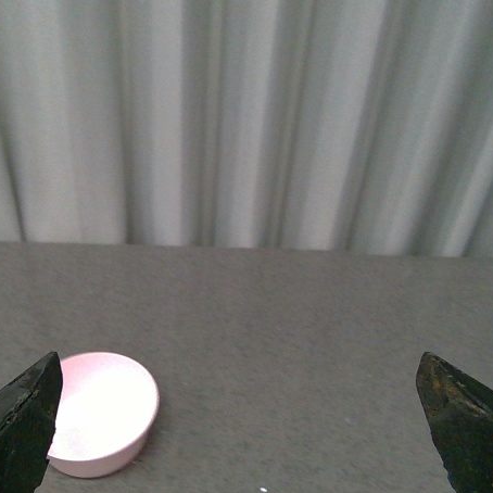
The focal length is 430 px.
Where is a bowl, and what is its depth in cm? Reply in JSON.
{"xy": [103, 413], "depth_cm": 42.8}
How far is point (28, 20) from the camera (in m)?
0.54
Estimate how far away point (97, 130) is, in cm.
62.1
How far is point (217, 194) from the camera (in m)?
0.72
